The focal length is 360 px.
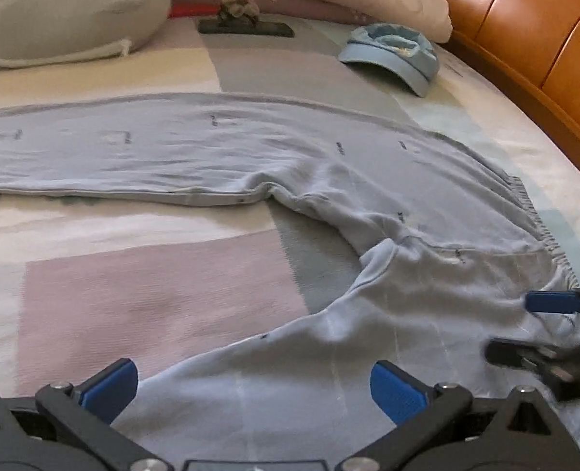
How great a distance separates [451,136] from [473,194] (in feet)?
0.440

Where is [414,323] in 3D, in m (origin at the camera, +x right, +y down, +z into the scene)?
(0.080, 0.054, 0.216)

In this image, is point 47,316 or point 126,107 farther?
point 126,107

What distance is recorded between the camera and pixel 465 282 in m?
0.252

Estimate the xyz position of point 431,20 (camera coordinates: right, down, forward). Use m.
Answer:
(0.370, -0.557, 0.752)

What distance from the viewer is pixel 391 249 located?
235 millimetres

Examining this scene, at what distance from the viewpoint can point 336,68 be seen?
0.501 metres

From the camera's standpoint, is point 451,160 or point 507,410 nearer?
point 507,410

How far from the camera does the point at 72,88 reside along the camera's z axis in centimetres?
34.3

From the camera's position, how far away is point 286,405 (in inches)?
6.52

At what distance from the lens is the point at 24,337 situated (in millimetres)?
155

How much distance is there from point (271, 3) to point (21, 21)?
0.509 meters

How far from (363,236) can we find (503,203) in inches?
8.08

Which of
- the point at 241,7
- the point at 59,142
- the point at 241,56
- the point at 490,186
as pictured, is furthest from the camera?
the point at 241,7

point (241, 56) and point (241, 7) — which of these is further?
point (241, 7)

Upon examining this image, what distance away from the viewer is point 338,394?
0.177 m

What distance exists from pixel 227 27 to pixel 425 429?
0.627 meters

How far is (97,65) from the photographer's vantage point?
392 millimetres

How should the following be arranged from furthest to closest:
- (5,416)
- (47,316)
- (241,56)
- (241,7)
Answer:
(241,7), (241,56), (47,316), (5,416)

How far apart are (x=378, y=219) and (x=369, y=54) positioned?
1.240 feet

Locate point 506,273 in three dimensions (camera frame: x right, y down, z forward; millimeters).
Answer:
(193, 28, 277)

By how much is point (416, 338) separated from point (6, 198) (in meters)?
0.316

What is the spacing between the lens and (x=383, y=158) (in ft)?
1.132
